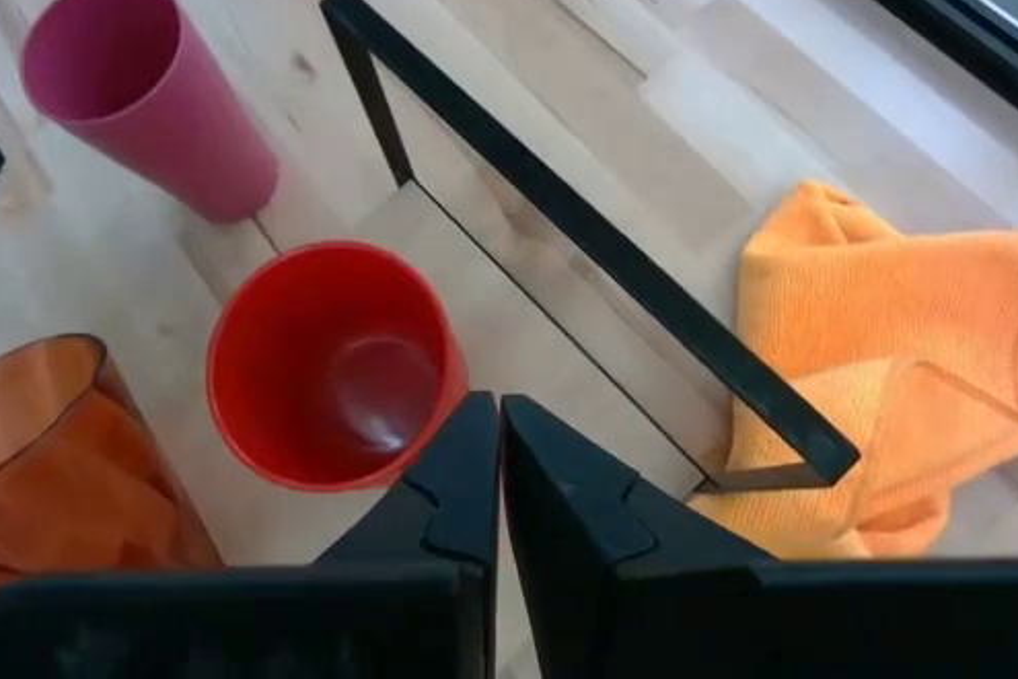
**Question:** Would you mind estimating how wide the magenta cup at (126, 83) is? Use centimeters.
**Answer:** 6.7 cm.

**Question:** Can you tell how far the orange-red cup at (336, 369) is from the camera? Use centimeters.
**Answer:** 31.3 cm.

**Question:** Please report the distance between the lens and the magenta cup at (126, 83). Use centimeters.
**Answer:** 33.9 cm.

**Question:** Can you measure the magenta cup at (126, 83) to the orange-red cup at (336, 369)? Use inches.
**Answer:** 7.2 in.

